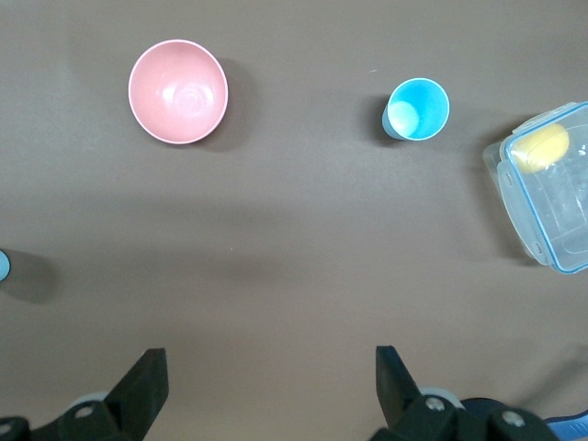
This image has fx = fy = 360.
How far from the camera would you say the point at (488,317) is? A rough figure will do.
22 in
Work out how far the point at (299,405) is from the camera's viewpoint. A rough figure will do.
23 in
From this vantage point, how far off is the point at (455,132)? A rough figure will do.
20 in
